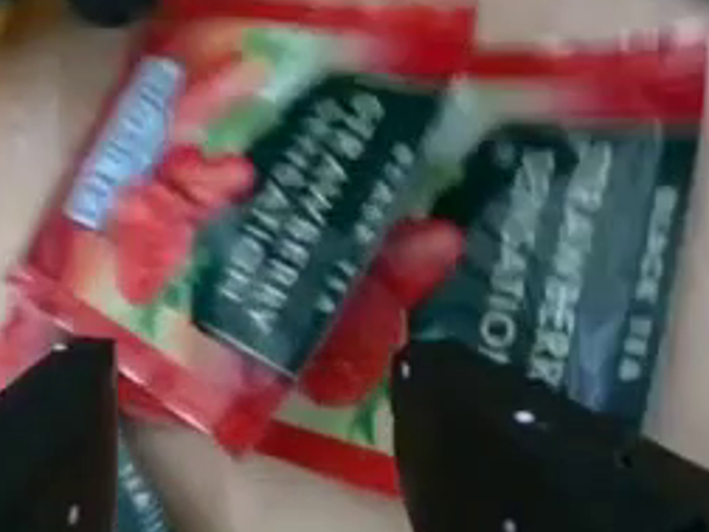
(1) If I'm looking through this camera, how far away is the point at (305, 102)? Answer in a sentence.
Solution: The camera is 5.1 inches from the point at (305, 102).
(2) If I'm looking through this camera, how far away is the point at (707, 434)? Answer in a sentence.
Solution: The camera is 4.5 inches from the point at (707, 434).
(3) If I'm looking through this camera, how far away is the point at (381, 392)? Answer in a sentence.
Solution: The camera is 4.9 inches from the point at (381, 392).
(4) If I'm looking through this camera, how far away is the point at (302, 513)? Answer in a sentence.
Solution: The camera is 5.1 inches from the point at (302, 513).
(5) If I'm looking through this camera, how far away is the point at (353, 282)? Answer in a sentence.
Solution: The camera is 4.7 inches from the point at (353, 282).
